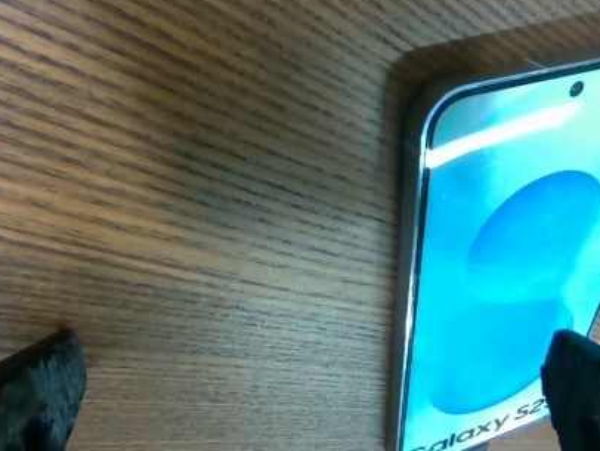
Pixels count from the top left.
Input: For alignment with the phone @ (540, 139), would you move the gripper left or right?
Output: right
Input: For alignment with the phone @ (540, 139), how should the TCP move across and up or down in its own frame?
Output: 0.048 meters right and 0.036 meters up
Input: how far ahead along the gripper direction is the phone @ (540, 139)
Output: approx. 0.025 meters
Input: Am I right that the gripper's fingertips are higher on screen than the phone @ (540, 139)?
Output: no
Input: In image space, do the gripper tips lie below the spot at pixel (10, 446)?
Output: no
